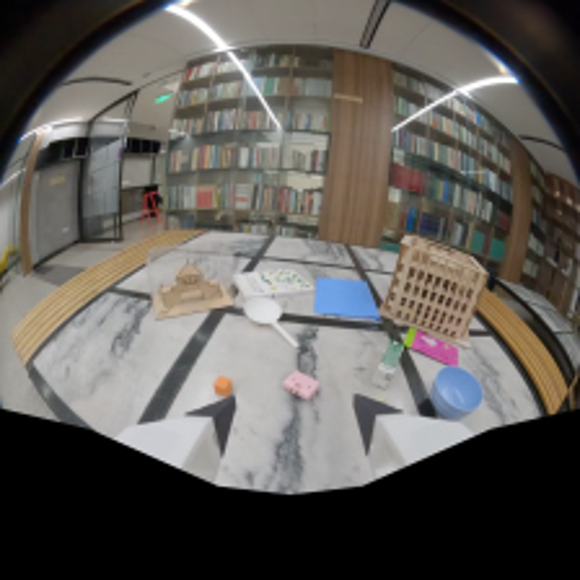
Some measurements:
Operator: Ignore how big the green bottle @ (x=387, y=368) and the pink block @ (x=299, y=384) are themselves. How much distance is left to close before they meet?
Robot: about 134 mm
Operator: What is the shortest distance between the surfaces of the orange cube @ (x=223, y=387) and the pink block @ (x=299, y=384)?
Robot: about 106 mm
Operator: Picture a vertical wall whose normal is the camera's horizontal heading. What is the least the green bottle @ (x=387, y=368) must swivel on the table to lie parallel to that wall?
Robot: about 54°
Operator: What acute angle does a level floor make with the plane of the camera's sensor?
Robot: about 65°
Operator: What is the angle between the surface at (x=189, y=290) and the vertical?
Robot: about 2°
